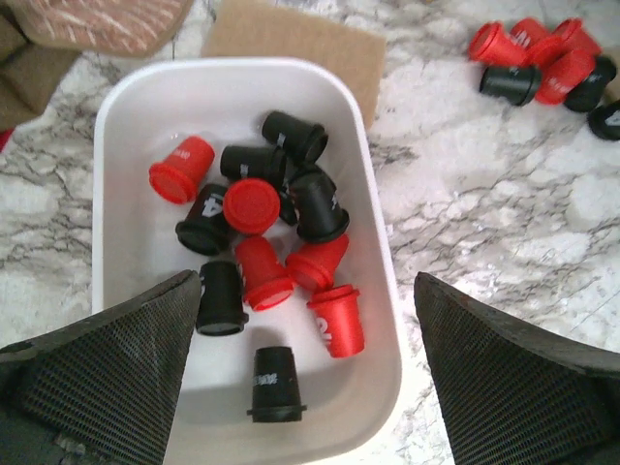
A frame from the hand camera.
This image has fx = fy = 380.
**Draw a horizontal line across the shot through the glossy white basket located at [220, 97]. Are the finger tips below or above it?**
below

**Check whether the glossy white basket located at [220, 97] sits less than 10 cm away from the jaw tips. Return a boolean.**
false

